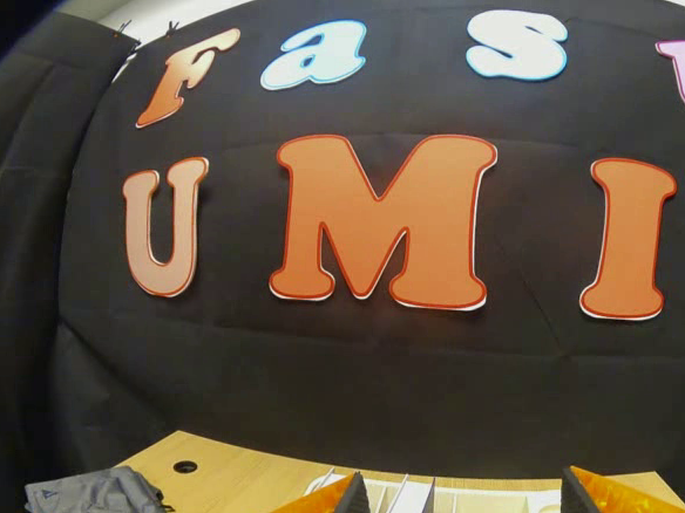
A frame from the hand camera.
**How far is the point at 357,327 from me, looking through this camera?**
61.3 centimetres.

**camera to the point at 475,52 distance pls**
54.7 centimetres.

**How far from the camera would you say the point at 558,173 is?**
49.5 centimetres.

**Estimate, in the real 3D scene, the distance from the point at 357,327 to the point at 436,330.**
13.2 centimetres.

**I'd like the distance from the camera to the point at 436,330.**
56.5 centimetres.

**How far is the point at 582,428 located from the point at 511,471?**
16.3 centimetres.

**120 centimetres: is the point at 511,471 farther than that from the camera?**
No.

